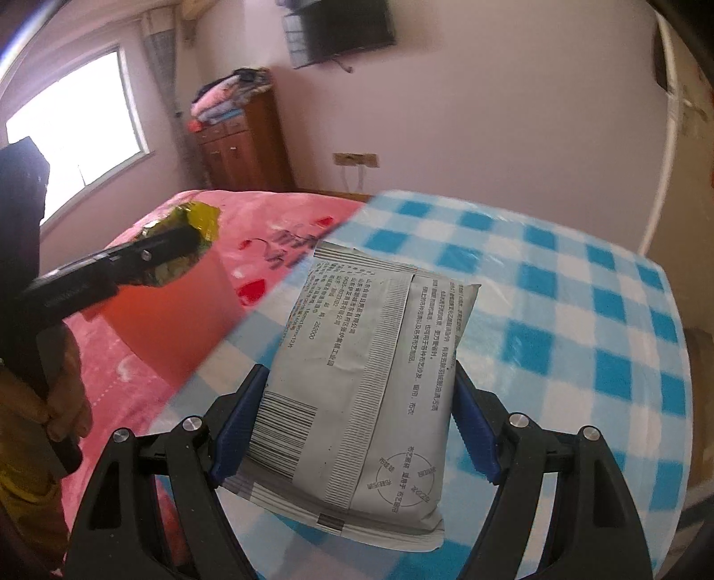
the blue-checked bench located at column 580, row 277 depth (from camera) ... 0.29 m.
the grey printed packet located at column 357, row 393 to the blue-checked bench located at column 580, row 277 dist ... 0.37 m.
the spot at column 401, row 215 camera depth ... 0.46 m.
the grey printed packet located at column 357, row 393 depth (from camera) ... 0.10 m.
